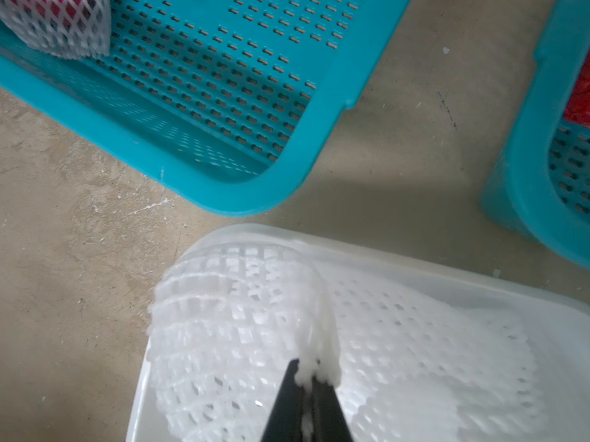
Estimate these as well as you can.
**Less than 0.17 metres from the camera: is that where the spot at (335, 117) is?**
Yes.

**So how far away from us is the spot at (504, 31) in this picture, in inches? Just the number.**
8.0

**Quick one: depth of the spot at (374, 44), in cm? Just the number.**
10.8

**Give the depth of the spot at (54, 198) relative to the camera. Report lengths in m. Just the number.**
0.245

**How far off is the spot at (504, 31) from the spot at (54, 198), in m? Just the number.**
0.394

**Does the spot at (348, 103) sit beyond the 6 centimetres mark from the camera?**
Yes.

